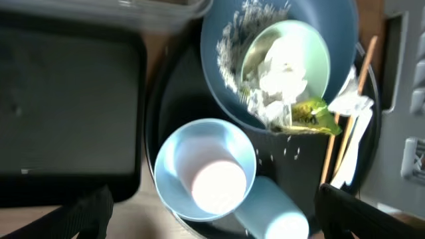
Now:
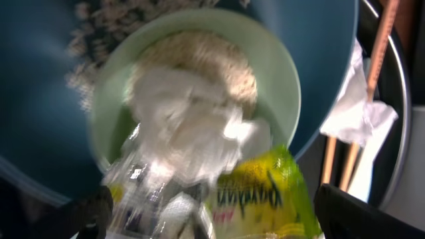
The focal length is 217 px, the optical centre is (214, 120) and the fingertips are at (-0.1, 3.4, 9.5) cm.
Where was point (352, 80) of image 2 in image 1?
[350, 83]
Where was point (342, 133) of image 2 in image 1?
[343, 111]
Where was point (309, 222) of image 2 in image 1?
[333, 128]
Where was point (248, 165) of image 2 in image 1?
[300, 105]
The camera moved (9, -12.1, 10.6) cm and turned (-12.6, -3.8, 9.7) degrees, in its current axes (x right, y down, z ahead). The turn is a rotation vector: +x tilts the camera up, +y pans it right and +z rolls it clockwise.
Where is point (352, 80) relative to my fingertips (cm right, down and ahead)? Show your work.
Match in image 1: (350, 83)
Lens distortion: small
With the camera's turn undone = (350, 83) rotated by (12.6, 3.8, -9.7) degrees = (369, 1)
Disparity in y = 1 - 80 = -79 px
Pixels from centre = 1 - 120 = -119 px
Depth = (focal length * move down - pixels from centre * move ahead) / disparity = (217 * (-12.1) - (-119) * 10.6) / (-79) = (-2625.7 - (-1261.4)) / (-79) = -1364.3 / (-79) = 17.3 cm
Right of the camera = (x - centre x) * depth / focal length = (352 - 214) * 17.3 / 217 = 11.0 cm
Down from the camera = (y - centre y) * depth / focal length = (80 - 120) * 17.3 / 217 = -3.2 cm
From the fingertips = (right, down, depth) - fingertips = (11.0, -3.2, 17.3) - (-0.1, 3.4, 9.5) = (11.1, -6.6, 7.8) cm
Between the fingers? no
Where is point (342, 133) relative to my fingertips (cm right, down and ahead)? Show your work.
Match in image 1: (343, 111)
Lens distortion: small
With the camera's turn undone = (343, 111) rotated by (12.6, 3.8, -9.7) degrees = (362, 35)
Disparity in y = 35 - 133 = -98 px
Pixels from centre = 35 - 120 = -85 px
Depth = (focal length * move down - pixels from centre * move ahead) / disparity = (217 * (-12.1) - (-85) * 10.6) / (-98) = (-2625.7 - (-901)) / (-98) = -1724.7 / (-98) = 17.6 cm
Right of the camera ≈ 10.5 cm
Down from the camera ≈ 1.1 cm
From the fingertips = (right, down, depth) - fingertips = (10.5, 1.1, 17.6) - (-0.1, 3.4, 9.5) = (10.6, -2.3, 8.1) cm
Between the fingers? no
